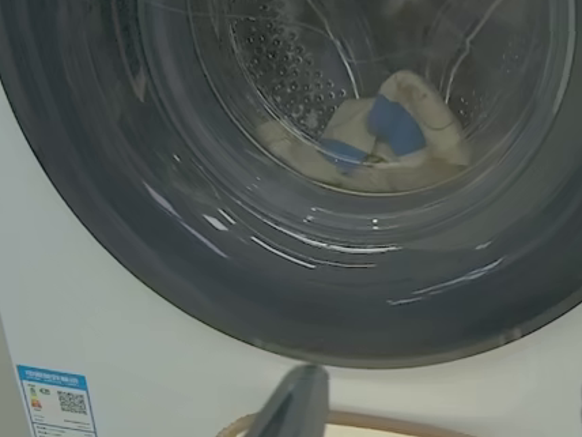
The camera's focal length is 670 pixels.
What distance separates point (423,168) from the camera? (in centimeters) Number only.
57.7
What distance separates point (195,49) from the camera? (in centimeters) Number only.
52.7
What distance separates point (545,361) from the camera? (in centimeters) Number only.
51.0
What distance separates point (388,256) from the camera? (in centimeters) Number only.
49.8
What distance separates point (181,68) from the camera? (in centimeters) Number only.
51.6
What distance separates point (177,199) from the camera? (in centimeters) Number only.
51.9
Work out how far point (366,332) is from the camera's viewpoint. (in centimeters) Number only.
49.5
